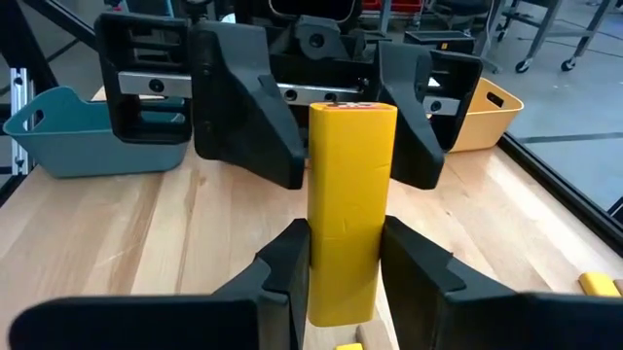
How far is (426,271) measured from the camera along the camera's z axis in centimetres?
6.8

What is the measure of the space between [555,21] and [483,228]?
412.5cm

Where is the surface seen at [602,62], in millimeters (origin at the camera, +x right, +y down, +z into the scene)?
(3152, -1248, 3412)

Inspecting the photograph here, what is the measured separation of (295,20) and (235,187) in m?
0.295

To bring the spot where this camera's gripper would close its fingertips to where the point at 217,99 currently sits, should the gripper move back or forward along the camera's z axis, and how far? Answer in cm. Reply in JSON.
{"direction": "forward", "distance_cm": 2.2}

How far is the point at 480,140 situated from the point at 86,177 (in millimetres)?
583

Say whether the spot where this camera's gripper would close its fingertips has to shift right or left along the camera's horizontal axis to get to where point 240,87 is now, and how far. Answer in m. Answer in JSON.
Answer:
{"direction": "left", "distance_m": 0.036}

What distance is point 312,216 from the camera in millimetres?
95

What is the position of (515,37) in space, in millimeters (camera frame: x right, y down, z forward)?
(2508, -1732, 3872)

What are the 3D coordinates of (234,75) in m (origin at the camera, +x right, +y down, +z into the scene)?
(-0.028, -0.037, 0.113)

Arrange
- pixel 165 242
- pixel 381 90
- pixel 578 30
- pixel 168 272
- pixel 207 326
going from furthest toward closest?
pixel 578 30 → pixel 165 242 → pixel 168 272 → pixel 381 90 → pixel 207 326

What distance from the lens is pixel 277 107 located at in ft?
0.332

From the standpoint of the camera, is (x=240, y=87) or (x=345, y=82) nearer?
(x=240, y=87)

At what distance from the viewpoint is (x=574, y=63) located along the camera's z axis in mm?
3243

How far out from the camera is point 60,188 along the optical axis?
41.1 cm

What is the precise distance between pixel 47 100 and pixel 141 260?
0.299 m

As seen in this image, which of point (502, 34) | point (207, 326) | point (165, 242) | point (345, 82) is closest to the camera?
point (207, 326)

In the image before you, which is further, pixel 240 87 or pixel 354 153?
pixel 240 87

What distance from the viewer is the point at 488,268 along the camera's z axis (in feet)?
1.116

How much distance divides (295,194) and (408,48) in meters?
0.294

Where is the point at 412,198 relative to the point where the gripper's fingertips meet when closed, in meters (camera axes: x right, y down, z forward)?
(0.122, 0.011, 0.313)

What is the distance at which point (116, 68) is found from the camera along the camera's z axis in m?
0.134

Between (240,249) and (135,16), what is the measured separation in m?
0.264

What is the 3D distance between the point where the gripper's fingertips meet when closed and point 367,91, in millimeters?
70

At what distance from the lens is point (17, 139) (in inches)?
14.65

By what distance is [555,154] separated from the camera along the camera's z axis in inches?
78.91

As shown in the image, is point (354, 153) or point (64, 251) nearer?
point (354, 153)
